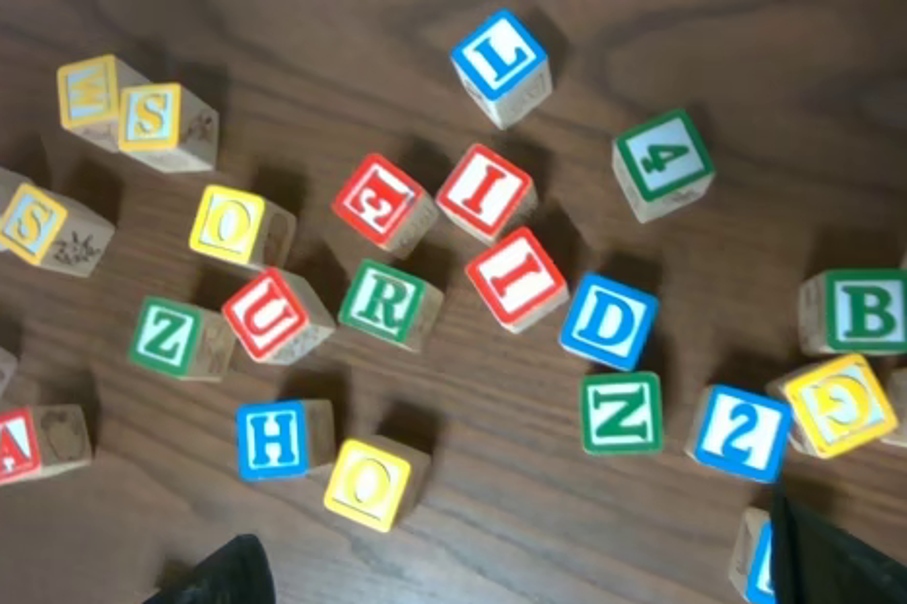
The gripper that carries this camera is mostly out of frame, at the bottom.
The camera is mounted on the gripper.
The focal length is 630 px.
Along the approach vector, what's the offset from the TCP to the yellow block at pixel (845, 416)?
Approx. 12.3 centimetres.
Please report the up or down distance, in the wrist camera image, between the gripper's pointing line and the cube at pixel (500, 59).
7.2 centimetres up.
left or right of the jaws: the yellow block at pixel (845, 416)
Right.
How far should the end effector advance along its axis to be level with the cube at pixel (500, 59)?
Approx. 21.0 centimetres.
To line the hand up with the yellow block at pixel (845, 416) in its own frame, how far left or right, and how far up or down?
12.3 centimetres right; 4.5 centimetres down.
